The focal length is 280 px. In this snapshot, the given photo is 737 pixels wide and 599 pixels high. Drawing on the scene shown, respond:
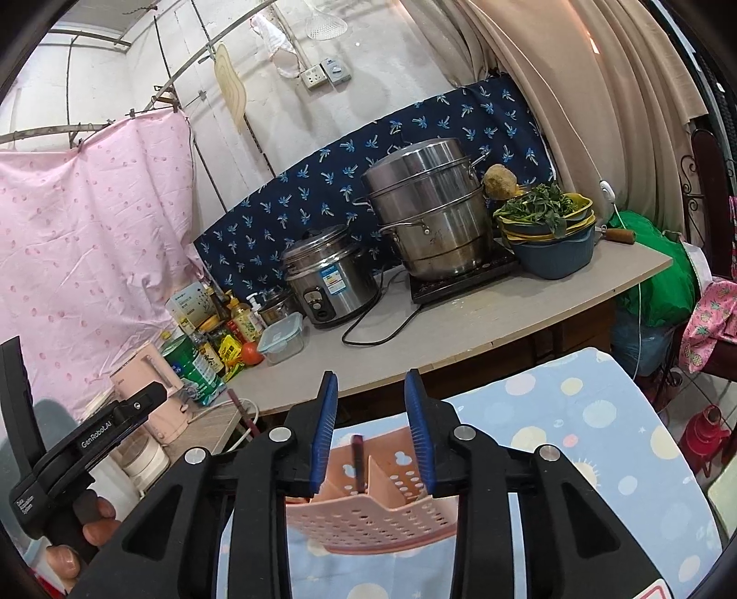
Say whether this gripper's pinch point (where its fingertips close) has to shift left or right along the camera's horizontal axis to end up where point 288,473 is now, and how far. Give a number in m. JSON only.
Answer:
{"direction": "left", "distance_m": 0.023}

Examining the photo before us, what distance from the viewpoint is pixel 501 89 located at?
0.695 metres

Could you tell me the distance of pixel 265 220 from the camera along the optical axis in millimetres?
1022

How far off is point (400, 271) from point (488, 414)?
74.9cm

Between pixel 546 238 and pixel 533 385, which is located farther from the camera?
pixel 546 238

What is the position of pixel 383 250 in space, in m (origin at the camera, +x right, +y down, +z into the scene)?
(0.047, -0.221, 1.058)

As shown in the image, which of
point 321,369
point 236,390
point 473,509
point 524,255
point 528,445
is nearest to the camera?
point 473,509

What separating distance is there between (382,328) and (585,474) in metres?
0.560

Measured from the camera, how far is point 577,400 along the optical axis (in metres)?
0.303

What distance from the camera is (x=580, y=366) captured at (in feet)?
1.147

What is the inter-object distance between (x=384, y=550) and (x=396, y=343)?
42.5cm

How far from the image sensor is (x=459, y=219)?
602 mm

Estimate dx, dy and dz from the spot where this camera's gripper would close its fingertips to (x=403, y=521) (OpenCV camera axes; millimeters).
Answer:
(30, 164, 86)

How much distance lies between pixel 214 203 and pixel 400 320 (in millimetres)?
1023

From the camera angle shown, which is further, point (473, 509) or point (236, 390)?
point (236, 390)

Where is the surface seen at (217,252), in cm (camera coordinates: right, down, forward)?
(-67.2, -25.2, 110.7)

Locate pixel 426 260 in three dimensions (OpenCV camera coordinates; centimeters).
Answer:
(13.4, -11.8, 67.1)

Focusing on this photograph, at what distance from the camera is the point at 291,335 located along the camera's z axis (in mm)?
774

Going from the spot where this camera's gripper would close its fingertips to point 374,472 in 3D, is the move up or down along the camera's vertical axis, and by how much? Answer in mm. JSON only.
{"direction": "down", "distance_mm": 121}

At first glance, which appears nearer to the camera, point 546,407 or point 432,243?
point 546,407

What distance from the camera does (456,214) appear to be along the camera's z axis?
596 mm

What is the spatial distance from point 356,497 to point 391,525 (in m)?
0.073

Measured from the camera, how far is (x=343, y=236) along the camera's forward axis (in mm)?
812

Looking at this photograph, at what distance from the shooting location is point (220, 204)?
1106mm

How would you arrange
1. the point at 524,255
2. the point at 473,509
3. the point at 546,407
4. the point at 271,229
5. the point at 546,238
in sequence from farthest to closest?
the point at 271,229 > the point at 524,255 > the point at 546,238 > the point at 546,407 > the point at 473,509

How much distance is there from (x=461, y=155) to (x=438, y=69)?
2.087 feet

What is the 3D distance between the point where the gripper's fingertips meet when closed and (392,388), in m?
0.468
